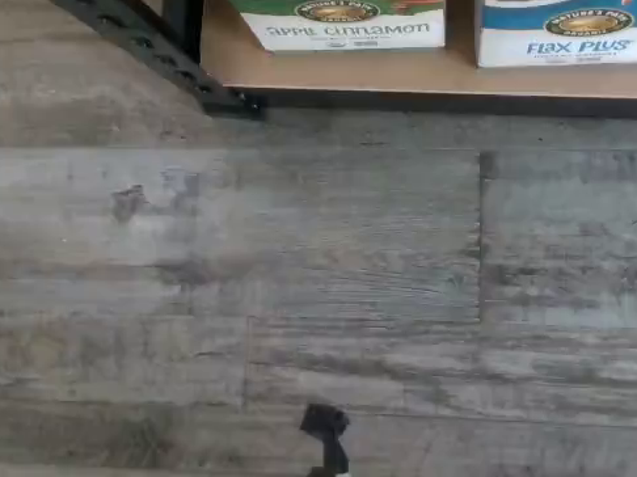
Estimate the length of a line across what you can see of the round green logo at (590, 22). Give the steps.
True size ≈ 5.0 cm
Endpoints: (545, 22), (633, 22)
Size in pixels = 633 − 545 = 88 px
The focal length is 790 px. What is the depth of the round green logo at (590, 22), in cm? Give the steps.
Depth = focal length × true size / size in pixels = 790 × 5.0 / 88 = 44.9 cm
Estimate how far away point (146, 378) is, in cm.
61.4
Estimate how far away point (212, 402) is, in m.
0.608
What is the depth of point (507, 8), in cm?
43.5
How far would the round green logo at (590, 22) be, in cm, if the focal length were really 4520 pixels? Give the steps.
Depth = focal length × true size / size in pixels = 4520 × 5.0 / 88 = 256.8 cm
